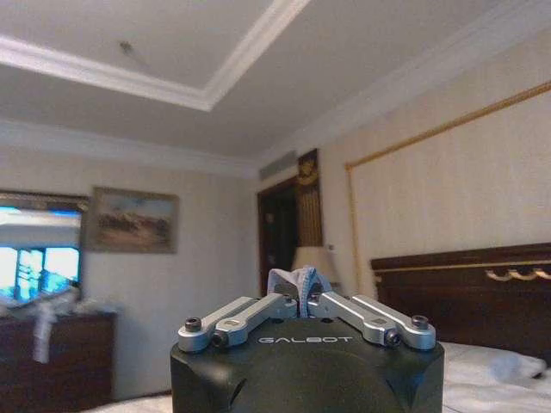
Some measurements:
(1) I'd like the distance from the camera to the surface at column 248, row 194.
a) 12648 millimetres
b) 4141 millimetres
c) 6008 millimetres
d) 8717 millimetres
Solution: b
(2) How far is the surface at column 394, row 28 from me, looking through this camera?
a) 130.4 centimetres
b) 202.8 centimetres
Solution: b
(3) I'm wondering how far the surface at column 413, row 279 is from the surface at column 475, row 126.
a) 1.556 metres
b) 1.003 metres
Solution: b
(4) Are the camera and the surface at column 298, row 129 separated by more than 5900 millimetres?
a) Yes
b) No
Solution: b
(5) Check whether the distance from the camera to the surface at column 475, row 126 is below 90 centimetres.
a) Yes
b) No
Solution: b
